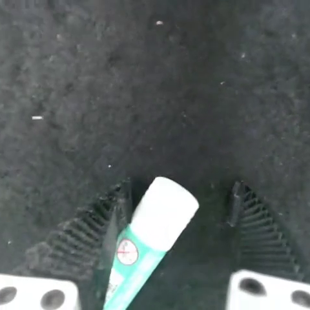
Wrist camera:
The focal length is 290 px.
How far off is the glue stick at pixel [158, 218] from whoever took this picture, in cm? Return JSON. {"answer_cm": 12.2}
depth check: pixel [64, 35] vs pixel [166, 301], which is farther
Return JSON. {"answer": "pixel [166, 301]"}
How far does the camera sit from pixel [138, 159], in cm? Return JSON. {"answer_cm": 12.5}
